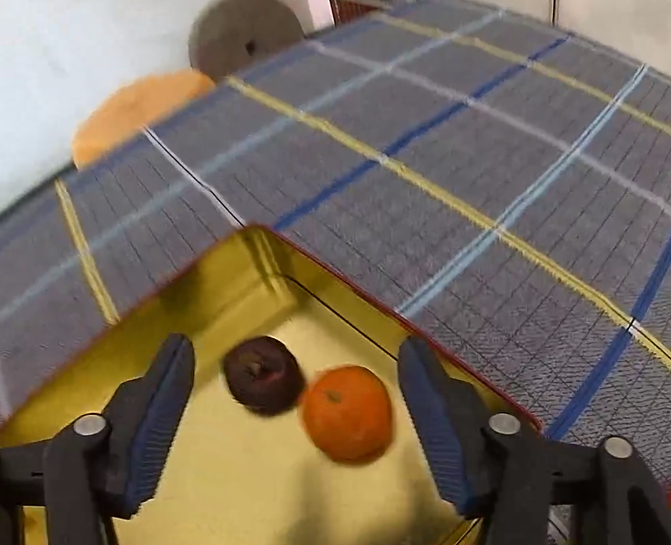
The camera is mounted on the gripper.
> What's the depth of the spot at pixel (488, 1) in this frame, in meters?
About 0.933 meters
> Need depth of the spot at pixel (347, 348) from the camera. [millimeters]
About 215 millimeters
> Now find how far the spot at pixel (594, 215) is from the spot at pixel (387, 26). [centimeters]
About 35.8 centimeters
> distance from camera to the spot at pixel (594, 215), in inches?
About 9.3 inches
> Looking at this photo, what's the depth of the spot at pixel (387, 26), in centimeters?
About 45.1 centimeters
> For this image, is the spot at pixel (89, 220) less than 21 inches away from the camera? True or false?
True
